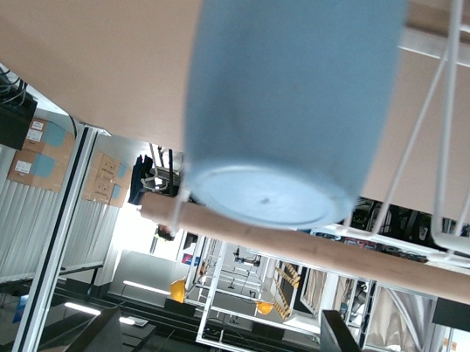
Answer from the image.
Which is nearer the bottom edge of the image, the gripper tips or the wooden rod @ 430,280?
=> The gripper tips
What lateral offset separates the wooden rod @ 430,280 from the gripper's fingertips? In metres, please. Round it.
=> Right: 0.10m
